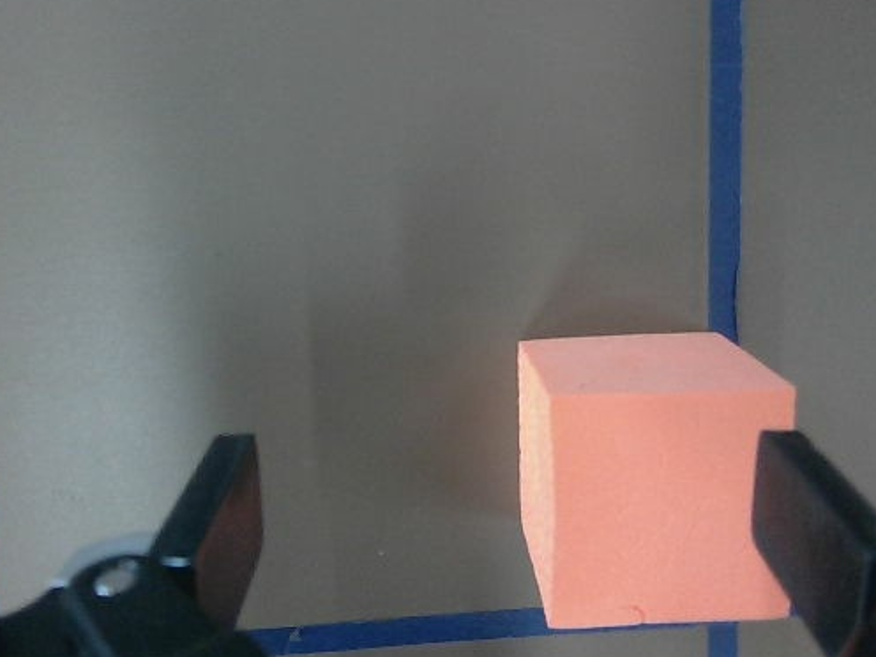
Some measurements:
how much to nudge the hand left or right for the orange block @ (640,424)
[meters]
Right: 0.035 m
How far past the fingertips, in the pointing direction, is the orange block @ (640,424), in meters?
0.042 m
